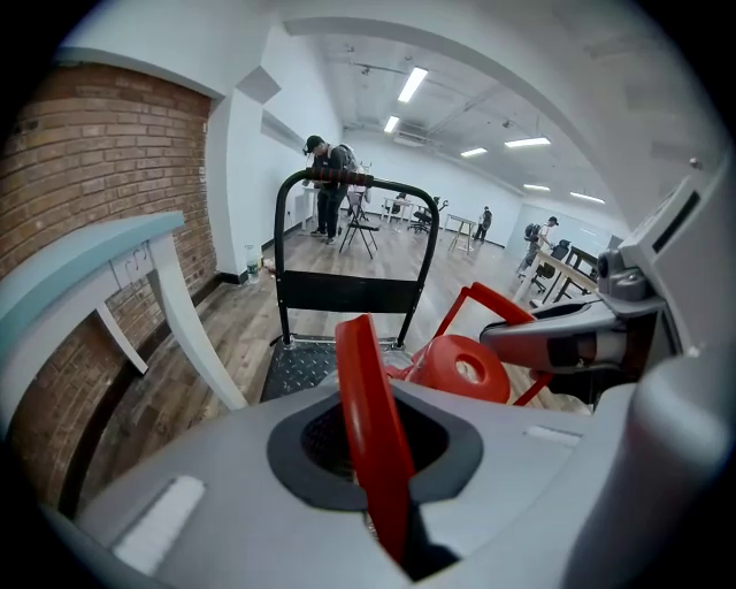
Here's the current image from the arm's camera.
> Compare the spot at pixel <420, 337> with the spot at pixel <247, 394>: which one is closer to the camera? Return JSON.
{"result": "spot at pixel <247, 394>"}
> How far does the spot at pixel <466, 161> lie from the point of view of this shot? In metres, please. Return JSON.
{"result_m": 4.245}
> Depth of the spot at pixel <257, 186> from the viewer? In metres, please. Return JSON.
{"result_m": 1.441}
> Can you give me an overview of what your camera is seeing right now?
I'm looking into a large, bright room with white walls, a wood-look floor and a stretch of brick wall on the left. A platform cart stands just ahead of me, with some plastic objects near my gripper. Further back, a few people are standing among tables and chairs.
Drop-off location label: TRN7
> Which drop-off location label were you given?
The drop-off location label I was given is TRN7.
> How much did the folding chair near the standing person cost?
I can't tell what the chair cost just from looking at it.
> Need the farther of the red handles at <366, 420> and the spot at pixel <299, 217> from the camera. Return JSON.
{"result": "spot at pixel <299, 217>"}
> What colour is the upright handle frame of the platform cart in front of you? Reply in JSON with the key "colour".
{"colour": "black"}
